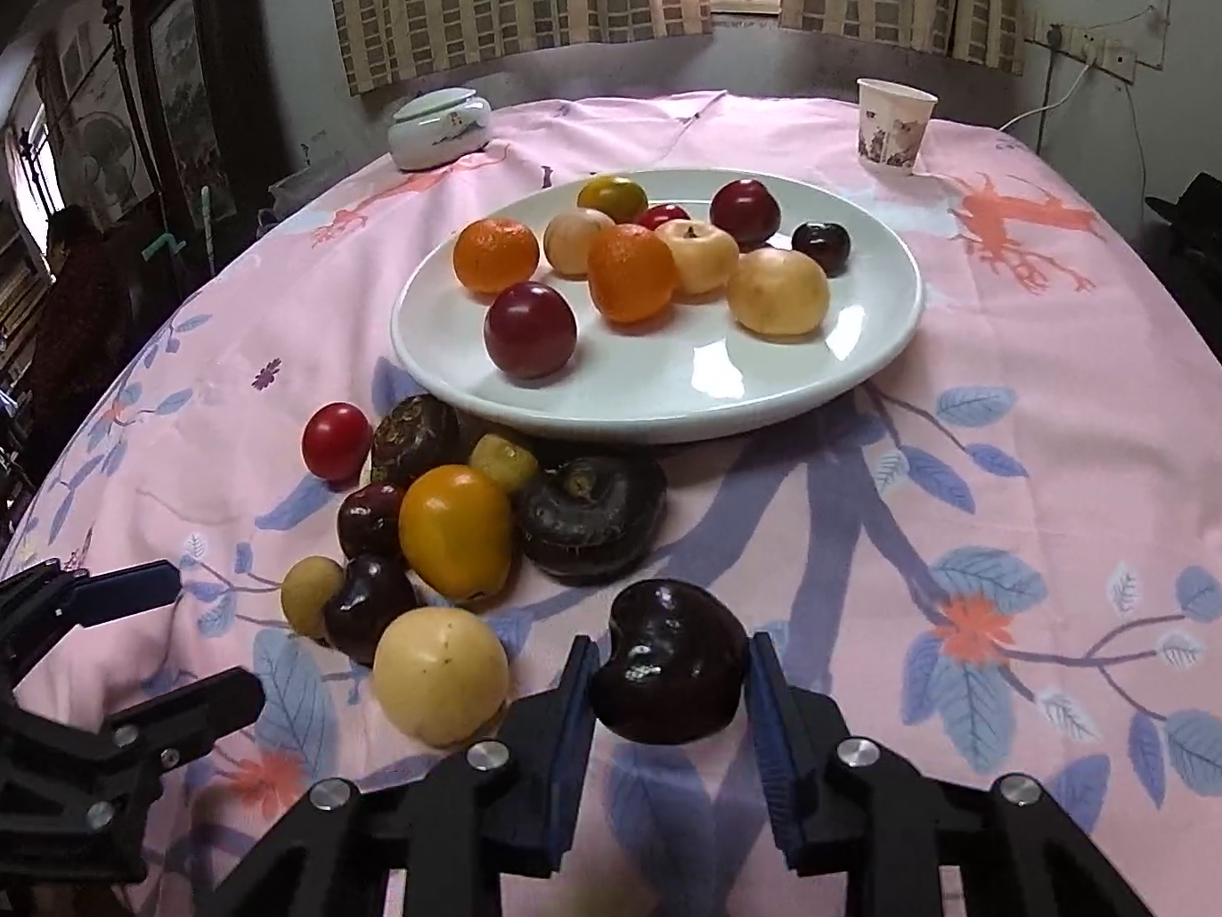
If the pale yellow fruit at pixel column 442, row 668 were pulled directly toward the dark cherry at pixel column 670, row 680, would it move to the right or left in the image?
Right
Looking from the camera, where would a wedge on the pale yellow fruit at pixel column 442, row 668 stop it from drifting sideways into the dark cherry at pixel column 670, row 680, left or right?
Right
